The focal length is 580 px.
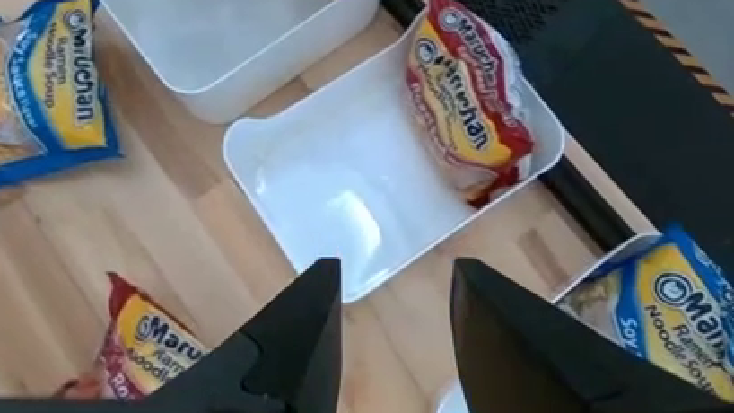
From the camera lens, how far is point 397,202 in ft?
1.445

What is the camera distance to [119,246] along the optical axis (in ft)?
1.389

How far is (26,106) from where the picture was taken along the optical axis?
1.311 ft

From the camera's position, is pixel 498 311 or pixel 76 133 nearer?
pixel 498 311

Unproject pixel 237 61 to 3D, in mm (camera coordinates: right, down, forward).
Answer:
(-108, -120, 470)

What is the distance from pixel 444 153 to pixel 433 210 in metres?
0.053

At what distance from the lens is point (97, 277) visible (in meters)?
0.417

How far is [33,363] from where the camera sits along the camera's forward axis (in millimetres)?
398

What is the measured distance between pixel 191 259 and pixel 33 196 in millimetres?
133

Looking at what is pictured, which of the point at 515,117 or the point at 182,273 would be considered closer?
the point at 515,117

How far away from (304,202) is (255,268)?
6.1 centimetres

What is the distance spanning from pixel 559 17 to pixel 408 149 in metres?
0.482

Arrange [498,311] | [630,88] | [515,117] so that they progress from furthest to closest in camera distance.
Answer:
[630,88], [515,117], [498,311]

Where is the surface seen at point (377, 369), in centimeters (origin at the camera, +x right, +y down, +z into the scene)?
(0.7, 11.4, 41.2)

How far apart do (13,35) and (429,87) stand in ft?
1.027

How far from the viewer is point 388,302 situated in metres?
0.425

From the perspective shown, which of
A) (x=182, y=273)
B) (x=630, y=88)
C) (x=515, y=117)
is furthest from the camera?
(x=630, y=88)

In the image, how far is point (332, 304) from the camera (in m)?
0.084

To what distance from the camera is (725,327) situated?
1.075 feet

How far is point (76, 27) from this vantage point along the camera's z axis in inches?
16.32

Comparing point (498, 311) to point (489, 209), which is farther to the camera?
point (489, 209)

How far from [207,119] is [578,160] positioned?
0.941ft

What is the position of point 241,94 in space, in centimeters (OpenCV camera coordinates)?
(-9.5, -8.4, 42.6)
